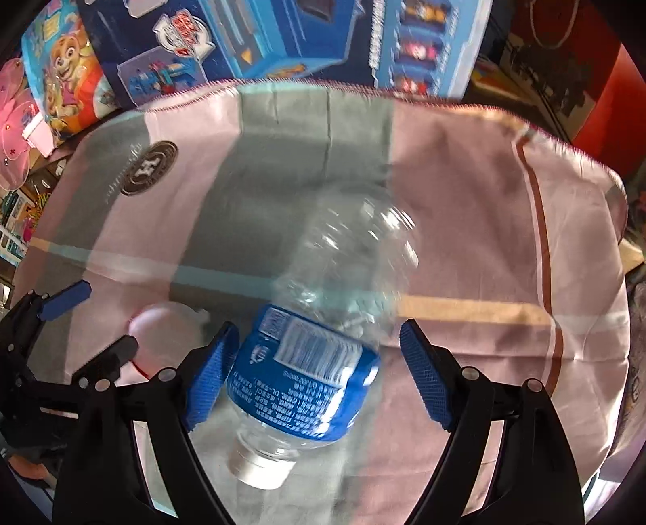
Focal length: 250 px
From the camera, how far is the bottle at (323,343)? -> approximately 9.0 cm
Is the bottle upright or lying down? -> Lying down
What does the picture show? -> A black gripper with blue pads reaches around a clear plastic bottle on a plaid fabric surface, with colourful packaging behind it.
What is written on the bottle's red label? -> The label is blue, not red
